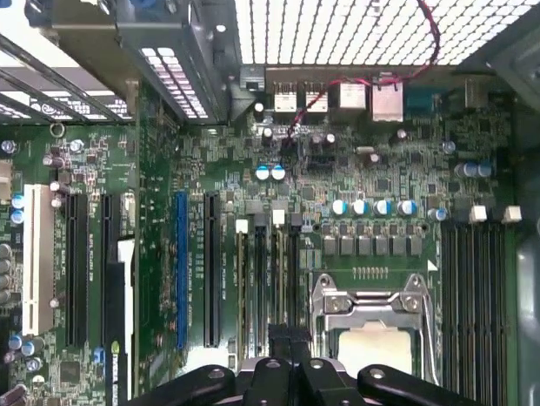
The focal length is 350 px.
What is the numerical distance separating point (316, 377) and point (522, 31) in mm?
158

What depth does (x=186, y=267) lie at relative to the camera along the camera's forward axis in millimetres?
206

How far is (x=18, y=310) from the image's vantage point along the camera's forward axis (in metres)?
0.201

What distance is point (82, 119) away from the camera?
202 mm

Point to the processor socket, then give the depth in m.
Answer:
(371, 321), 0.202 m

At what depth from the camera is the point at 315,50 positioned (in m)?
0.162

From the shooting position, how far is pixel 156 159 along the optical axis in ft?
0.517

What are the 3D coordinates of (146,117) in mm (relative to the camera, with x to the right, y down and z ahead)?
(-53, -37, 146)

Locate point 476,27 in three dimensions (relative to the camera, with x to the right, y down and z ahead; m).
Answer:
(0.085, -0.073, 0.143)

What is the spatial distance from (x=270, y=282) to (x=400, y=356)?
8.7cm

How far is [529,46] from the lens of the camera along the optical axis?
147mm

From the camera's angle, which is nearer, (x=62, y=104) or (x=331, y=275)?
(x=62, y=104)

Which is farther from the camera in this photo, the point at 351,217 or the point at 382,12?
the point at 351,217

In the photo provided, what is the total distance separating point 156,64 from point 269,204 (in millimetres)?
106

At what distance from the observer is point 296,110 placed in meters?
0.201

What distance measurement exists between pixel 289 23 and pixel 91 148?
0.142m

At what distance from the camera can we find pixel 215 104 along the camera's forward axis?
0.177 meters

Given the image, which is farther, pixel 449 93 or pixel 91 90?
pixel 449 93
